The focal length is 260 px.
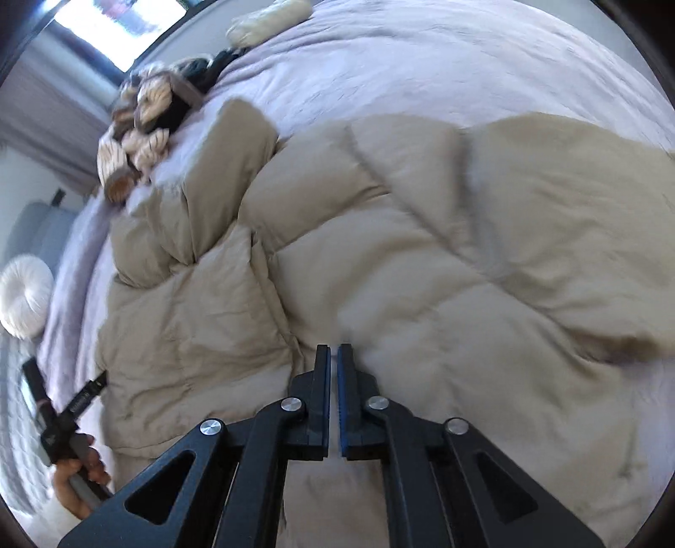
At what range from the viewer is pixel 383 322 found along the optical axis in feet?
0.345

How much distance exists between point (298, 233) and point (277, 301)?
39 mm

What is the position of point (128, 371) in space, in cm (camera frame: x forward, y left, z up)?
(14.3, 15.0, -6.3)

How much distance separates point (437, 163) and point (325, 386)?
113mm

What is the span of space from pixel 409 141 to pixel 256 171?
109 mm

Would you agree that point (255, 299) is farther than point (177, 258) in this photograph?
No

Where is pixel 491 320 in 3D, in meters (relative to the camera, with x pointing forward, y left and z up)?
(0.084, -0.060, -0.013)

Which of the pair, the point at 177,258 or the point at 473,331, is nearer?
the point at 473,331

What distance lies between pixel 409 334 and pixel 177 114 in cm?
71.0

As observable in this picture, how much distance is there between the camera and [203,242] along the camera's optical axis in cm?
16.9

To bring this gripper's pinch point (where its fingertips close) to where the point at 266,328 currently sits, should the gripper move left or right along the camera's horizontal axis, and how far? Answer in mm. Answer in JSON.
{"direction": "left", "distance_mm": 33}

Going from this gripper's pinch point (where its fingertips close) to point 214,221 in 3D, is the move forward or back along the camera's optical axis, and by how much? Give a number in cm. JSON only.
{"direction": "forward", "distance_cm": 3.9}

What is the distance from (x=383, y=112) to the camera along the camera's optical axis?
0.181 metres

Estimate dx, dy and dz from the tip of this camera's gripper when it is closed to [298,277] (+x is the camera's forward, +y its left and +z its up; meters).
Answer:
(0.002, 0.017, 0.041)

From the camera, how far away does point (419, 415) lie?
0.086m

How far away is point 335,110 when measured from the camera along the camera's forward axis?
0.208m

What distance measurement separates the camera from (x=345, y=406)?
7.6cm

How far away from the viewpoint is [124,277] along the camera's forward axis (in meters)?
0.186

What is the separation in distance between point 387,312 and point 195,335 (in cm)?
10.9

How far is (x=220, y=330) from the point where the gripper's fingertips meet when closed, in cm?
6.2

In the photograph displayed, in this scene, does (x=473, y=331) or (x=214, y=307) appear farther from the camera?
(x=214, y=307)

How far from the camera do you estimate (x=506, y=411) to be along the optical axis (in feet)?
0.232

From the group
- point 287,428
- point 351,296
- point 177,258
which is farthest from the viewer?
point 177,258

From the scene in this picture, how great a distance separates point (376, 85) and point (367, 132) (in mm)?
127

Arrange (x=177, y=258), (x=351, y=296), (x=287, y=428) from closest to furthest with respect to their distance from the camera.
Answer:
(x=287, y=428)
(x=351, y=296)
(x=177, y=258)

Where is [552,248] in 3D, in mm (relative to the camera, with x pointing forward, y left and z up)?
(73, -85, 15)

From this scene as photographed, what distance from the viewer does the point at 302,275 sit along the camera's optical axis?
0.425 feet
